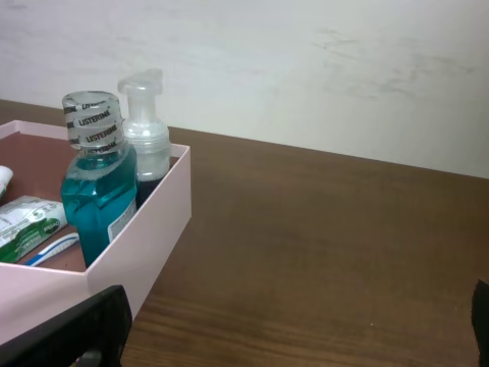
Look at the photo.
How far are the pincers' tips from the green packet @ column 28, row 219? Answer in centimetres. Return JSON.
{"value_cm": 33.0}
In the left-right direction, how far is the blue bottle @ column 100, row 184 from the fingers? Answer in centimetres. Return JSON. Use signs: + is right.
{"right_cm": -12.0}
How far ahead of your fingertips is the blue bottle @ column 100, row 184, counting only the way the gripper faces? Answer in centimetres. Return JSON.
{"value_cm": 11.7}
